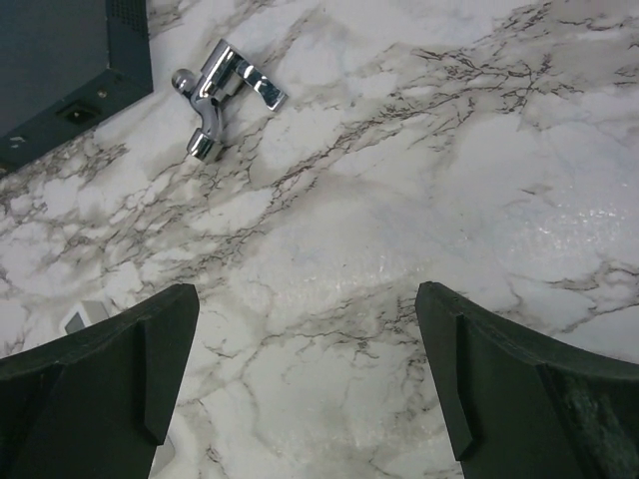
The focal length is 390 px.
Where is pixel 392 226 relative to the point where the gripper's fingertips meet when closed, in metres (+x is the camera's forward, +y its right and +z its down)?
(0.088, 0.049, -0.029)

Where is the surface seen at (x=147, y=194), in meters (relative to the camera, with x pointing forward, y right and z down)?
(0.331, -0.148, -0.040)

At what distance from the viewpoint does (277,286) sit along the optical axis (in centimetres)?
26.6

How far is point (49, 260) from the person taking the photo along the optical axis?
0.379 m

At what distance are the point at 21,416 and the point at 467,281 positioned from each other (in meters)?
0.199

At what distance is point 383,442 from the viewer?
0.223 metres

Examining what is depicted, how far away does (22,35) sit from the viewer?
36.9 cm

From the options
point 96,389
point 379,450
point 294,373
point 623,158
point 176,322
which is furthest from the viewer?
point 294,373

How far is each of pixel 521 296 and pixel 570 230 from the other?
42 mm

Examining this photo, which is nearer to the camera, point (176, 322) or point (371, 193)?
point (176, 322)

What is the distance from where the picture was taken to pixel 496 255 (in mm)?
210

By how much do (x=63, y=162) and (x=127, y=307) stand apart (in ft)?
0.586

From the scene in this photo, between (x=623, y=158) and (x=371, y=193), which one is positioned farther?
(x=371, y=193)

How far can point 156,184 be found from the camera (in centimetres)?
32.9

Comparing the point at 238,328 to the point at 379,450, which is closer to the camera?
the point at 379,450

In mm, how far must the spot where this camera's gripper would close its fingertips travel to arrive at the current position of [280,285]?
119

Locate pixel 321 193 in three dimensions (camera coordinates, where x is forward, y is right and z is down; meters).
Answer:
(0.261, 0.000, -0.032)

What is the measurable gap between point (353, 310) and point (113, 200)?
0.247 metres

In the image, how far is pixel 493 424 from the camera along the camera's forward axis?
86mm

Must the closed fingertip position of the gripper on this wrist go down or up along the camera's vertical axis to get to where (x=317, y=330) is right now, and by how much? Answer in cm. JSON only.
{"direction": "down", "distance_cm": 3.7}

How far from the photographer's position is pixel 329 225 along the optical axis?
255mm

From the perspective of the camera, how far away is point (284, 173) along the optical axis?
27.5 cm

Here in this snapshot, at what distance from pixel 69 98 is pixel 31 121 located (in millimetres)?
53

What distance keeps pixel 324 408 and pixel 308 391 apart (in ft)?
0.049

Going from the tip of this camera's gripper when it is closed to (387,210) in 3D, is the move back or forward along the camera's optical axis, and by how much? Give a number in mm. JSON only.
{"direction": "forward", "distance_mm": 91}

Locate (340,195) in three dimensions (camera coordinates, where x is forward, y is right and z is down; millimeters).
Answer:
(254, 12, -30)

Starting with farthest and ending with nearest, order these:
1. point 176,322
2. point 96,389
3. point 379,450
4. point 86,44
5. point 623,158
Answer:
point 86,44 > point 379,450 > point 623,158 > point 176,322 > point 96,389
